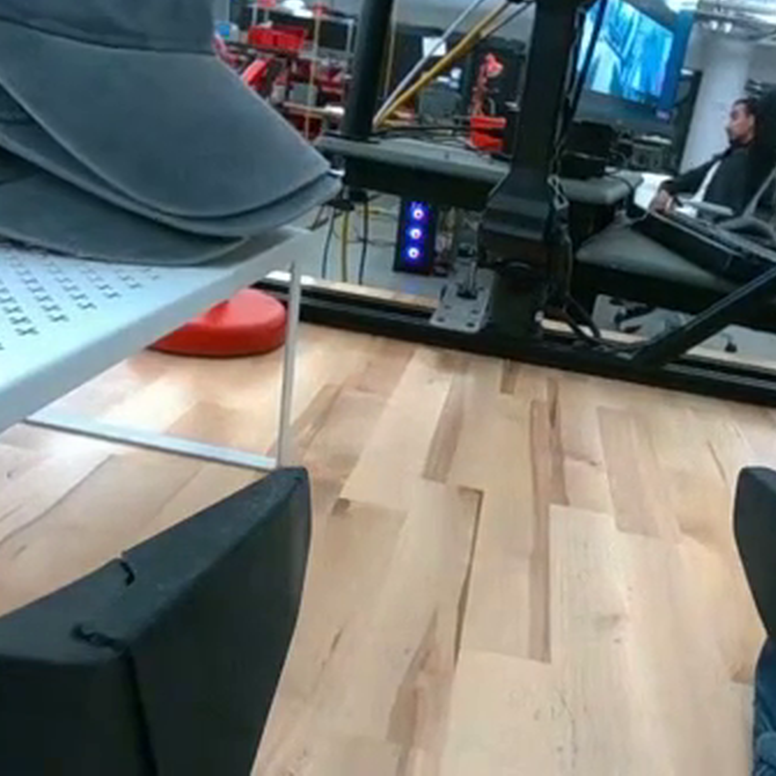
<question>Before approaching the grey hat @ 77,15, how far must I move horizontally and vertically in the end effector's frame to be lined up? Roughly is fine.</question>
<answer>17 centimetres left, then 9 centimetres up</answer>
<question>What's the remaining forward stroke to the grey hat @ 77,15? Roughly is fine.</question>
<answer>24 centimetres</answer>
